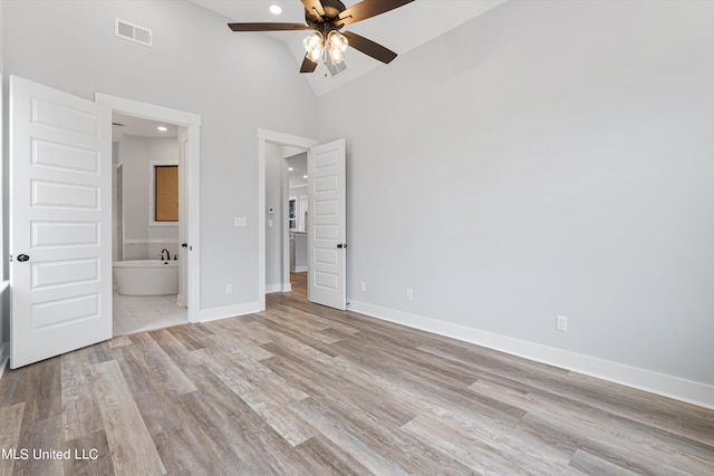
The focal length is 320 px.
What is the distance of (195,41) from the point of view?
393cm

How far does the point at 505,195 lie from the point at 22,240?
425cm

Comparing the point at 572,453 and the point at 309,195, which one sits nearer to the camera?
the point at 572,453

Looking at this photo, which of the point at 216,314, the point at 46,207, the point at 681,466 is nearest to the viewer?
the point at 681,466

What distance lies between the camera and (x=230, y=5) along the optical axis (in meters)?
3.91

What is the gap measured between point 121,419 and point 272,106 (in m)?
4.06

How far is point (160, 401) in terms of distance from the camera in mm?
2156

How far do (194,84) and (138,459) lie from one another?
3896 mm

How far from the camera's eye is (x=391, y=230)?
4176 mm

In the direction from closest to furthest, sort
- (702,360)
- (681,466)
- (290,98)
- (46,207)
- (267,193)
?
(681,466), (702,360), (46,207), (290,98), (267,193)

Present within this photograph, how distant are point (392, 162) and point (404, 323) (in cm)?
204

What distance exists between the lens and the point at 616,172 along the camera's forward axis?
2.50 m

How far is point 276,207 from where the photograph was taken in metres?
6.12

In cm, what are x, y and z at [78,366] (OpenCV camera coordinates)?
(-234, 108, 271)

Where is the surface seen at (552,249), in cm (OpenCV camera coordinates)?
(171, 10, 283)

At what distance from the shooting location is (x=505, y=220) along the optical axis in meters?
3.11

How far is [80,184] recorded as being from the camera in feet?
9.97

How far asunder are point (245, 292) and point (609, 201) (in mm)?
4096

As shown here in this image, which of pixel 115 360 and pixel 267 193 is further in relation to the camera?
pixel 267 193

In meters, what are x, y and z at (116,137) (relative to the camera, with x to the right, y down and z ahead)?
(-4.93, -2.06, 6.62)

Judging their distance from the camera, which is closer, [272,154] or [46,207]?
[46,207]

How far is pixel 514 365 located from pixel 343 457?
1.86 meters

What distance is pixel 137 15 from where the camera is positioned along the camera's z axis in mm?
3506
